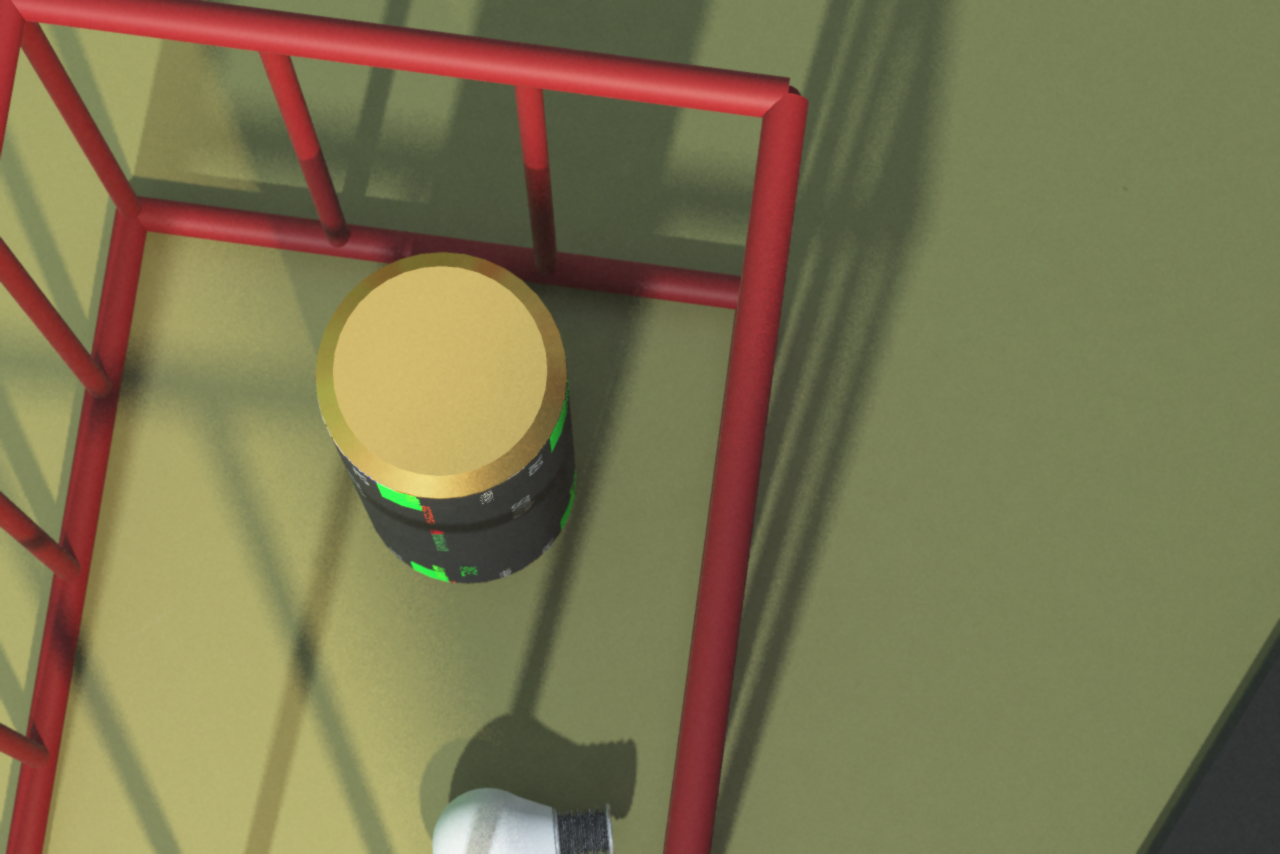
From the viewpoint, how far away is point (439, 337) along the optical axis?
69.6 cm

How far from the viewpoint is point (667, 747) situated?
814 millimetres

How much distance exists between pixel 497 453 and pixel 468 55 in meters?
0.086

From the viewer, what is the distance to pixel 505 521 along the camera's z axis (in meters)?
0.741

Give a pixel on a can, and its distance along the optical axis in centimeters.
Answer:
[451,414], 69.3 centimeters

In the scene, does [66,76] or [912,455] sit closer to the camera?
[66,76]

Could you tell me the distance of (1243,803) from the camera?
2.632 ft

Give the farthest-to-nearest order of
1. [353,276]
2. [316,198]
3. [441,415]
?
[353,276] → [316,198] → [441,415]

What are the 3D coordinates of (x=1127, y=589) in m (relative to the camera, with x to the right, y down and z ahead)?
(0.121, 0.040, 0.822)

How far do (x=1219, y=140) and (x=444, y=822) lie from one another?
26.2 centimetres

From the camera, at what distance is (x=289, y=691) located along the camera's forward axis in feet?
2.679

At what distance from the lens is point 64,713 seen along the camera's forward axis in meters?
0.809

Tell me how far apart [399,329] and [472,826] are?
0.146m

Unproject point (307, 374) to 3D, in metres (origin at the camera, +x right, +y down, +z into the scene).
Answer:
(-0.083, -0.013, 0.832)

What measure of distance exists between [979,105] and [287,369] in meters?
0.188

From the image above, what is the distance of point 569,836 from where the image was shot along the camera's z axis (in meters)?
0.793

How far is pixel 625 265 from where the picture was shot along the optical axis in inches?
32.57

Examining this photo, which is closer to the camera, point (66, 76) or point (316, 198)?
point (66, 76)
